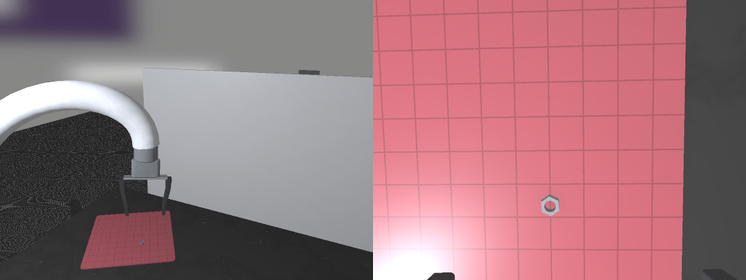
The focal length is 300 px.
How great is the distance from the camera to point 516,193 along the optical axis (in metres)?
0.23

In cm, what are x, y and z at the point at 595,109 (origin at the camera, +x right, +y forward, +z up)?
(2.6, 21.9, 2.2)

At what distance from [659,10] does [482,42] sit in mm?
129

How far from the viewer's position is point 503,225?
22.7cm

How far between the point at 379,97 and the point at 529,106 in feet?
0.37

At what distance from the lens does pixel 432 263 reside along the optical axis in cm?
23.0

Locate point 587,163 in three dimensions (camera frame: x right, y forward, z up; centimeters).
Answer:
(2.1, 22.2, -1.7)

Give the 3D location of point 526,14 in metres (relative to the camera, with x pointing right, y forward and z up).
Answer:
(-0.024, 0.215, 0.091)

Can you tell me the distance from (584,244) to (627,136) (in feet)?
0.29

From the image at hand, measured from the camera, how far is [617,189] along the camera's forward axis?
223mm

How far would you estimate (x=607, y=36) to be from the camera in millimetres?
215

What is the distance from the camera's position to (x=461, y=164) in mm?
224

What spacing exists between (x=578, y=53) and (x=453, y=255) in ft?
0.59

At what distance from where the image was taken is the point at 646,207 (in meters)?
0.22

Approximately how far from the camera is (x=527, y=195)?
22.5 centimetres

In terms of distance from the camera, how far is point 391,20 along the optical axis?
0.22m

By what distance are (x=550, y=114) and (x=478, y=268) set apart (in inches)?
5.17
